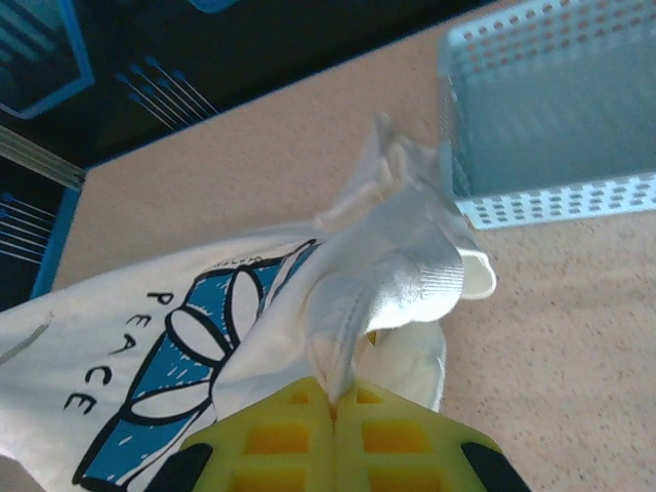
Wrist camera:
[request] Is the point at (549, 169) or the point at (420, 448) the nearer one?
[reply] The point at (420, 448).
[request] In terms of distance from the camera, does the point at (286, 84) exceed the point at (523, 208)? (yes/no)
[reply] Yes.
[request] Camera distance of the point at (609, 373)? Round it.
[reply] 32cm.
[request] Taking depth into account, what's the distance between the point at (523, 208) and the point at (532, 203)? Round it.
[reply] 1cm.
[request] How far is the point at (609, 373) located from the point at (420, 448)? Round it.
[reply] 33cm.
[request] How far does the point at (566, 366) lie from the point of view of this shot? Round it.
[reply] 33cm.
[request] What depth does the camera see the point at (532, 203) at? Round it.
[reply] 34cm.
